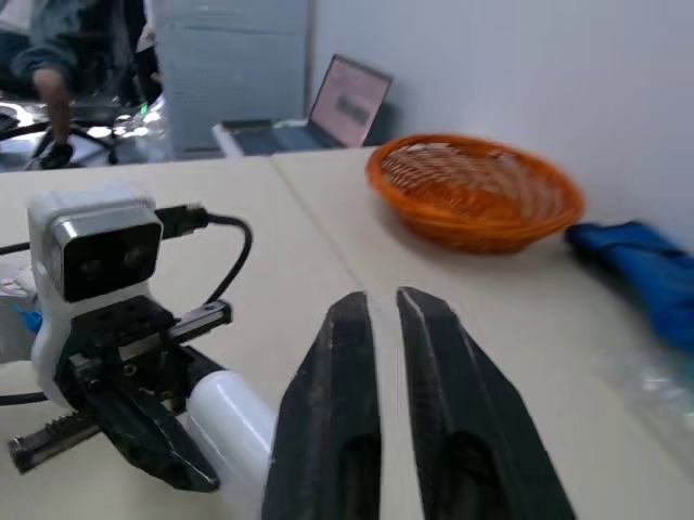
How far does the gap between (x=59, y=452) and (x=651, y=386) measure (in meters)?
0.452

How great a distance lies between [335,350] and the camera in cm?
7.1

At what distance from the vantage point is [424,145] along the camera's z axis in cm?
68.0

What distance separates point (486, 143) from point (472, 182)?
0.065 meters

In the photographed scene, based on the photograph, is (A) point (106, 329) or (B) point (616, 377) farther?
(B) point (616, 377)

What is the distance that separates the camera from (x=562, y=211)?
0.552 metres

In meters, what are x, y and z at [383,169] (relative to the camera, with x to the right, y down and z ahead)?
(0.047, -0.137, 0.619)

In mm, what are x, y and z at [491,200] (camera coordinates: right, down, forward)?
(211, -93, 633)

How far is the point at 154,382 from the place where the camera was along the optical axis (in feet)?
0.703

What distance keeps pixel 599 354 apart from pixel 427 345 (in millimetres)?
428

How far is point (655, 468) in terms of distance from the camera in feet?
1.072

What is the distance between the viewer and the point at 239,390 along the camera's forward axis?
0.187 m

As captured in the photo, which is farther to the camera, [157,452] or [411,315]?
[157,452]

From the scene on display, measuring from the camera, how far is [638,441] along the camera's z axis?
1.128 feet

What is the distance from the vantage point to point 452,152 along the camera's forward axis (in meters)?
0.680

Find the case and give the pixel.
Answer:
(233, 424)

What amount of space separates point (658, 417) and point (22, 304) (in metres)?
0.484

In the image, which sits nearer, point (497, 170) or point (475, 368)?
point (475, 368)
